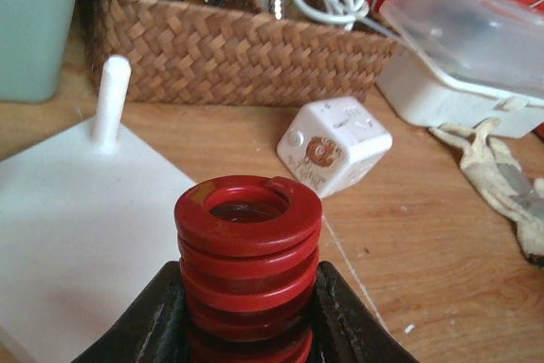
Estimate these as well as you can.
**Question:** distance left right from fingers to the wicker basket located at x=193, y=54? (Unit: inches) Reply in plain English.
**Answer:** In the left-right direction, the wicker basket located at x=193, y=54 is displaced from the claw by 1.6 in left.

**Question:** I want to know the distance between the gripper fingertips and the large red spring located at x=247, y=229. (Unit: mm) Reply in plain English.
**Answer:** Right now, the large red spring located at x=247, y=229 is 35 mm from the gripper tips.

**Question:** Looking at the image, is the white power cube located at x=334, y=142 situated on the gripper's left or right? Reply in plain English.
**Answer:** To reach the white power cube located at x=334, y=142, the hand has to go right.

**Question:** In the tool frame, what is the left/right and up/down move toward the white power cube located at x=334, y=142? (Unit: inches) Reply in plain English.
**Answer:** The in-plane displacement from the gripper axis to the white power cube located at x=334, y=142 amounts to 2.3 in right and 1.3 in down.

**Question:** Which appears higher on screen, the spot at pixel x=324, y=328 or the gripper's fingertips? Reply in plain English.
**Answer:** In the picture, the gripper's fingertips appear higher than the spot at pixel x=324, y=328.

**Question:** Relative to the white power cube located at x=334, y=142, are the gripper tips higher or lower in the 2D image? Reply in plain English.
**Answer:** The gripper tips are lower in the 2D image.

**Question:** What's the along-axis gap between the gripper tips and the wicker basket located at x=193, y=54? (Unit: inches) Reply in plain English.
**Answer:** For the fingertips to be even with the wicker basket located at x=193, y=54, the arm must advance 7.5 in.

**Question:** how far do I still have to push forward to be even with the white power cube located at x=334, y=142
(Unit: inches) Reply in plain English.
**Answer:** The forward distance from the fingertips along the gripper's axis to the white power cube located at x=334, y=142 is 6.3 in.

